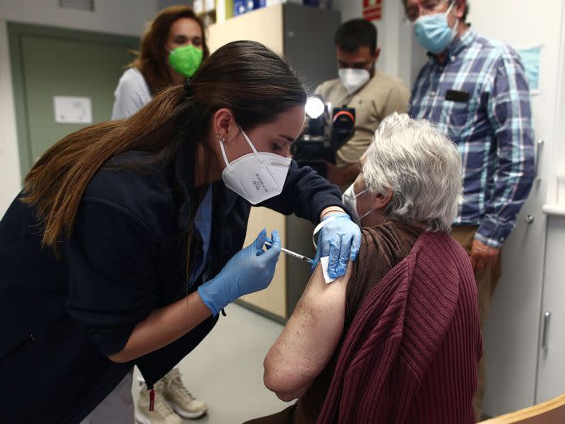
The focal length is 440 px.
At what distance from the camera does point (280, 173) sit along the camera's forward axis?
3.60ft

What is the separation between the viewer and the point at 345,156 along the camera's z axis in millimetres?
2316

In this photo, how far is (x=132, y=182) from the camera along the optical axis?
84 cm

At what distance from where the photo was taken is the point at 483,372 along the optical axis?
1.79 meters

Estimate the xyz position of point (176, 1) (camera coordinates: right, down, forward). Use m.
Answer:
(-0.98, -1.94, 4.08)

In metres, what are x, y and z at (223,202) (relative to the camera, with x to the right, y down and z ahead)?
(-0.15, -0.02, 1.13)

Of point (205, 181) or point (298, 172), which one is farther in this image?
point (298, 172)

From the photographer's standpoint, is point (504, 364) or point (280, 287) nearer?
point (504, 364)

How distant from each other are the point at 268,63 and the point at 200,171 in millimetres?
287

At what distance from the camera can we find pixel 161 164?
89cm

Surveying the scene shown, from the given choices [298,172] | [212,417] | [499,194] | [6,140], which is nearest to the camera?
[298,172]

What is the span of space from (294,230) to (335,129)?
1.00m

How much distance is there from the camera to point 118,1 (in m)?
3.90

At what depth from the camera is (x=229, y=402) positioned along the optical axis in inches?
82.0

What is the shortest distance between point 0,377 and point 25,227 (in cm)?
33

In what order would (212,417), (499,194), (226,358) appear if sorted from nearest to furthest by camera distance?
(499,194) < (212,417) < (226,358)

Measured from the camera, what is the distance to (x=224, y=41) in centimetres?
301

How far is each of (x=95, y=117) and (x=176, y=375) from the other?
2.81 metres

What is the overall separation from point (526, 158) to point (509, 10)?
0.65m

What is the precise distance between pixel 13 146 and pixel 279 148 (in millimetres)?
3414

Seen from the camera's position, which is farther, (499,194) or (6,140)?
(6,140)

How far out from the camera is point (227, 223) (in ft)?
3.72

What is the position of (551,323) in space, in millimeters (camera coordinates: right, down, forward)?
(1045, 434, 1741)
